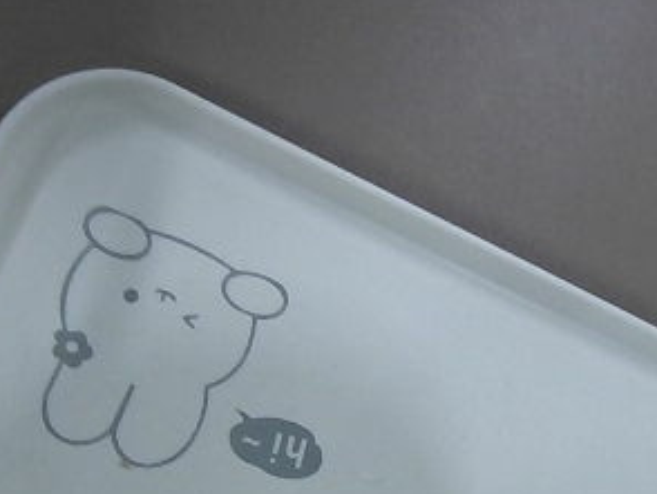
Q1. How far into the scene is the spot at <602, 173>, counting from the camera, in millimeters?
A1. 332 mm

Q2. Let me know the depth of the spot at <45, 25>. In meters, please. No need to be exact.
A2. 0.29 m

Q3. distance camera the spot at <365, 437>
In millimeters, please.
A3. 304 mm

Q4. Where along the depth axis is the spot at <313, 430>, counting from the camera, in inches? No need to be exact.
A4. 12 in

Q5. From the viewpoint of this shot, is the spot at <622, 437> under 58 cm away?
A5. yes

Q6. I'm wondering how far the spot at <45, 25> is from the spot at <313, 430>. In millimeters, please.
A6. 132 mm

